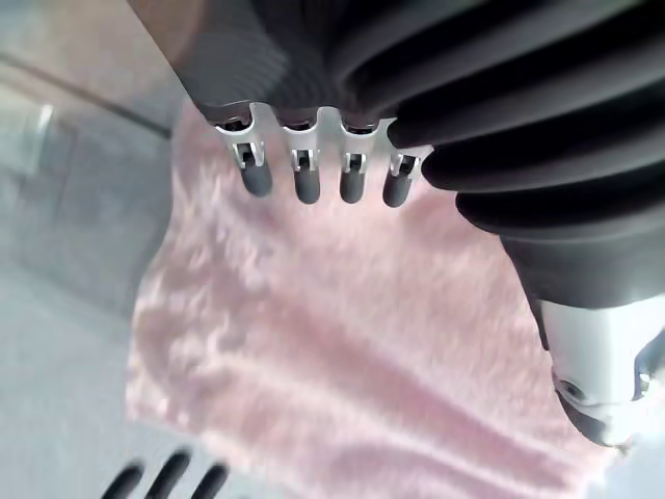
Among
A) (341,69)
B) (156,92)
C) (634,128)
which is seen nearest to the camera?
(634,128)

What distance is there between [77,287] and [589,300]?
49.1cm

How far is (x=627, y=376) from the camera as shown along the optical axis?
112mm

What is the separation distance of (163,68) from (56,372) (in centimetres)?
40.8

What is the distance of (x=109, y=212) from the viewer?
1.164 feet

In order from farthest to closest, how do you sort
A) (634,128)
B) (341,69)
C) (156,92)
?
1. (156,92)
2. (341,69)
3. (634,128)

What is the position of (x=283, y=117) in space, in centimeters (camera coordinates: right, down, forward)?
(-2.1, -5.0, 11.1)

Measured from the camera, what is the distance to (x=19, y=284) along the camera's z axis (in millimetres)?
404

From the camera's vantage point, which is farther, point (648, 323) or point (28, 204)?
point (28, 204)

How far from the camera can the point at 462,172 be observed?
0.067 meters

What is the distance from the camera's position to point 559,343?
9.2 cm

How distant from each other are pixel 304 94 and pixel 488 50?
52mm

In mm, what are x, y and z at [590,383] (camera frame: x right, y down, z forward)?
(90, 45, 114)

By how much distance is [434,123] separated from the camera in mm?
61

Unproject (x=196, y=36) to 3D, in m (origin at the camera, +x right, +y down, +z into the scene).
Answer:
(-0.033, -0.050, 0.070)

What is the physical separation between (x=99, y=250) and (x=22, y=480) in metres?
0.399

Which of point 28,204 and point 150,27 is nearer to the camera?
point 150,27

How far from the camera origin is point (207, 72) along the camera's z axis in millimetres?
80

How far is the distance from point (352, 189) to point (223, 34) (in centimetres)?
11.5

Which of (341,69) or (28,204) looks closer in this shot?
(341,69)

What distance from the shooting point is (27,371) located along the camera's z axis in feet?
1.403

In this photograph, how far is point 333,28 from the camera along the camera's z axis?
61mm

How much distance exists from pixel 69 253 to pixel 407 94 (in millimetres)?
466
